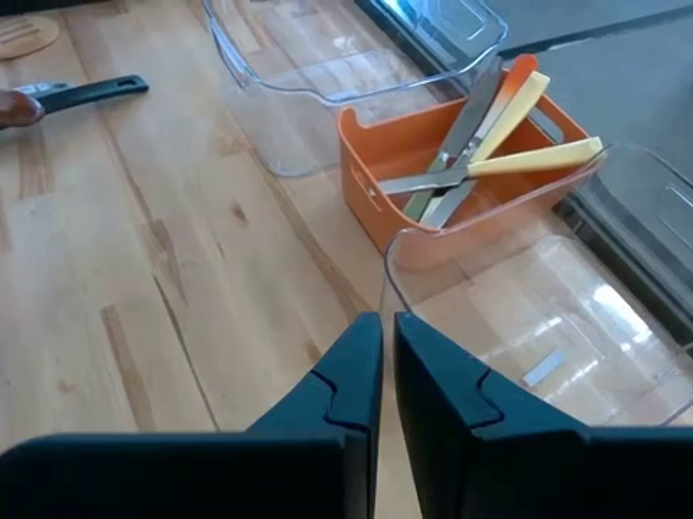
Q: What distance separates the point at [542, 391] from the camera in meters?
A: 0.354 metres.
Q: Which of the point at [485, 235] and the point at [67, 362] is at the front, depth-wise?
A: The point at [67, 362].
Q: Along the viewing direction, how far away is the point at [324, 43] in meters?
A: 0.570 metres.
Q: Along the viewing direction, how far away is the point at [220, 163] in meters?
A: 0.443 metres.
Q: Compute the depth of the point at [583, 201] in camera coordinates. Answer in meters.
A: 0.444 metres.
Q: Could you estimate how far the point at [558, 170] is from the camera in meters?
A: 0.398 metres.
